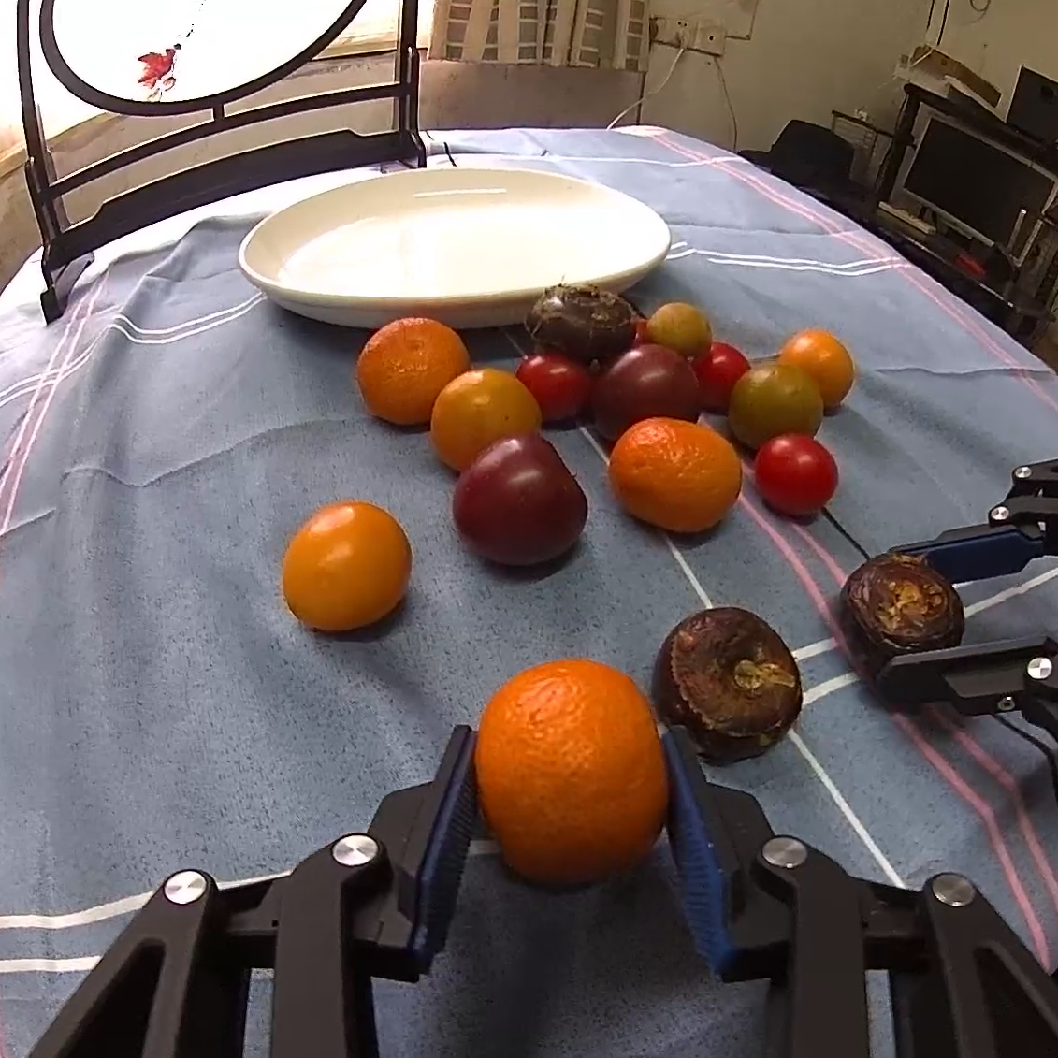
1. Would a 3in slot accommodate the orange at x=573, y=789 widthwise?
Yes.
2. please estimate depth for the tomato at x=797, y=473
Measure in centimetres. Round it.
19cm.
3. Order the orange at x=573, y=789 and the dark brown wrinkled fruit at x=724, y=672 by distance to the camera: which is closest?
The orange.
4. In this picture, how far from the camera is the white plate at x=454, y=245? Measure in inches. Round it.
12in.
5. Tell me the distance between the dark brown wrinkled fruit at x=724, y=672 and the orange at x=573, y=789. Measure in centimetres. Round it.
6cm.
